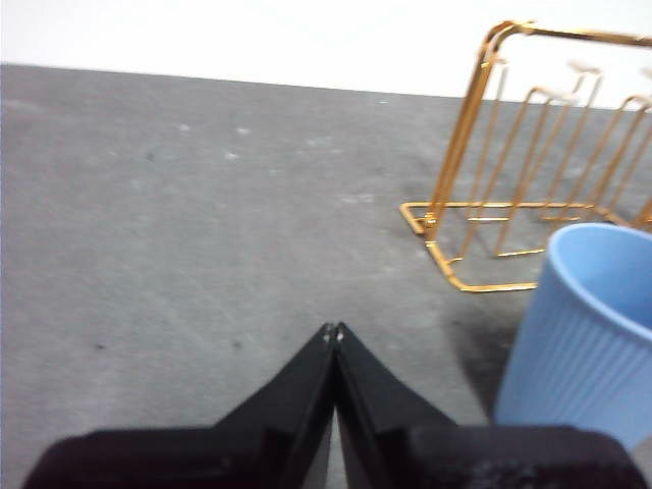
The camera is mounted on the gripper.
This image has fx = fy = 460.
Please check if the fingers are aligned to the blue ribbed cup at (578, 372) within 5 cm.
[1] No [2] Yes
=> [1]
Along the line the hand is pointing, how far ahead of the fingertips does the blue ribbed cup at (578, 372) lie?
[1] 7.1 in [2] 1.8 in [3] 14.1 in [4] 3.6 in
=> [2]
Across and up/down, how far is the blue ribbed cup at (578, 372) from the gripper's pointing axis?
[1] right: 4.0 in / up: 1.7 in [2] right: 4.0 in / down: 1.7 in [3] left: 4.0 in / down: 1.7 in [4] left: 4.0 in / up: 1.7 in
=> [2]
